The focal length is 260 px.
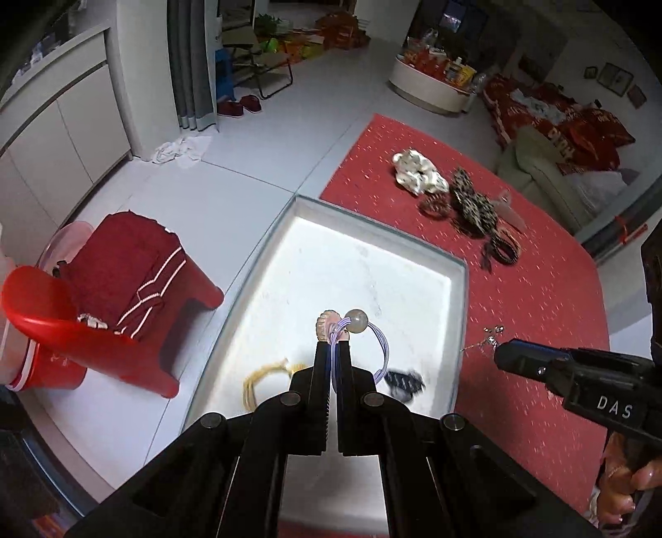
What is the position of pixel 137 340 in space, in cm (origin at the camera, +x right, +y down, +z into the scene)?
(-40.9, 11.9, 40.8)

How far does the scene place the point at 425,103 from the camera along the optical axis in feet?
5.695

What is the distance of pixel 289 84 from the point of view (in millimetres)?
1540

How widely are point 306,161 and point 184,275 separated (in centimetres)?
88.7

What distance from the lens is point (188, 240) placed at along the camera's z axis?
0.859m

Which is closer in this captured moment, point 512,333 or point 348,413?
point 348,413

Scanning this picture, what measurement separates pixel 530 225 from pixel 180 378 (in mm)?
1027

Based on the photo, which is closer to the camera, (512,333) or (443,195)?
(512,333)

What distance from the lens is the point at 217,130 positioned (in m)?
1.154

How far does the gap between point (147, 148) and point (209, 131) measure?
37.3cm

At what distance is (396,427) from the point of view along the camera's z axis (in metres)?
0.067

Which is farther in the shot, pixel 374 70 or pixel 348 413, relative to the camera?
pixel 374 70

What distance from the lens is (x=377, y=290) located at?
0.263 m

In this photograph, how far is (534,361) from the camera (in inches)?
4.59

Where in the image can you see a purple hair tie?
(357, 327)

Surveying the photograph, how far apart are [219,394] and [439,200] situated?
0.366m

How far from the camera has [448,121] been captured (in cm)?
181.1

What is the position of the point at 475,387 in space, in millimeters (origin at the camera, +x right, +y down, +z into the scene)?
(160, 118, 240)
